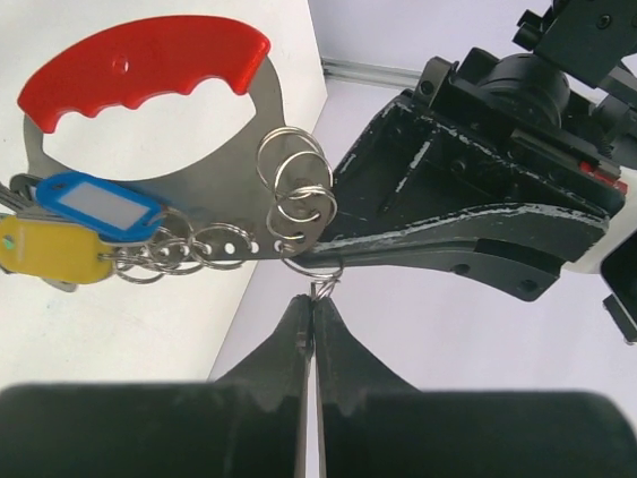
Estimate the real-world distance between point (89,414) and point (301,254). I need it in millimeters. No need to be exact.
About 126mm
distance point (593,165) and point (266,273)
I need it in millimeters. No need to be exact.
About 683mm
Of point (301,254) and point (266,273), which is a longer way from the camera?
Point (266,273)
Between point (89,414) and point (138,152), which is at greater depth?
Point (138,152)
